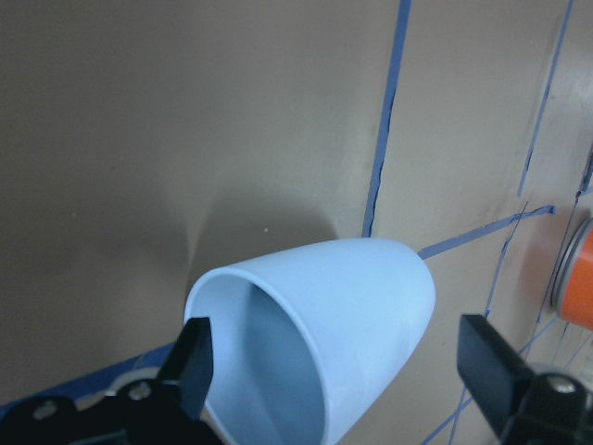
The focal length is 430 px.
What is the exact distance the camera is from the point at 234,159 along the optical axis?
0.581 ft

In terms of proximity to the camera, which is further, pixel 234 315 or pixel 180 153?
pixel 234 315

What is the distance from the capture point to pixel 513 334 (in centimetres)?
57.2

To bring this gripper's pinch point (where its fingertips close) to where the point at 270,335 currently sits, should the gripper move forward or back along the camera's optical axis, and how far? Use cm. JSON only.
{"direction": "forward", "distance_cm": 4.2}

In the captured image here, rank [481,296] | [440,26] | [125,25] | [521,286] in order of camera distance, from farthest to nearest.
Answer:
[521,286]
[481,296]
[440,26]
[125,25]

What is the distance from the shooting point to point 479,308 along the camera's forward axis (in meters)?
0.445

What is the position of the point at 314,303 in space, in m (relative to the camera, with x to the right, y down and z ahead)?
(0.003, 0.028, 0.146)

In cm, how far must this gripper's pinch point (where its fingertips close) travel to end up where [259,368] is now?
5.5

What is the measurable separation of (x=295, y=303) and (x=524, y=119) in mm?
326

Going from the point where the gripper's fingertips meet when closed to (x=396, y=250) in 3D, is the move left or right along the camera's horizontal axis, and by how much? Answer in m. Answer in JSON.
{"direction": "right", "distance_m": 0.032}

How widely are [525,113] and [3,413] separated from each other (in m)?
0.403

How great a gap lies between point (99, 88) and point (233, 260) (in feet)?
0.293

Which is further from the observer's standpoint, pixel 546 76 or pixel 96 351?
pixel 546 76

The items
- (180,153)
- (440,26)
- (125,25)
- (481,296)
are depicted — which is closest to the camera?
(125,25)

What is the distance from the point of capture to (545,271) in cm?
58.7

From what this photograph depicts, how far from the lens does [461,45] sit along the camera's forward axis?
269mm

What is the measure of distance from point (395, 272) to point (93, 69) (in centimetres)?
13.6

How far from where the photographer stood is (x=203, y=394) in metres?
0.132

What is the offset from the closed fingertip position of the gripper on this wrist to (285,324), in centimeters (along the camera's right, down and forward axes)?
(-2.0, 1.0, 4.5)

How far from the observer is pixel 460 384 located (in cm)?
48.0

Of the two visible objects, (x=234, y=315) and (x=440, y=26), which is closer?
(x=234, y=315)

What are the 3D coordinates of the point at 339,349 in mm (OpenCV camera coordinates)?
(12, 42, 142)

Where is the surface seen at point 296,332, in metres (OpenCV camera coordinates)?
(-0.003, 0.052, 0.204)

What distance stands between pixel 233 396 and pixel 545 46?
365mm

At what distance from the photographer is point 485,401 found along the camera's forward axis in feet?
0.405

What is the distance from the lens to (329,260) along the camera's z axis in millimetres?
171

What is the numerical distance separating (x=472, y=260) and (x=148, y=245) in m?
0.312
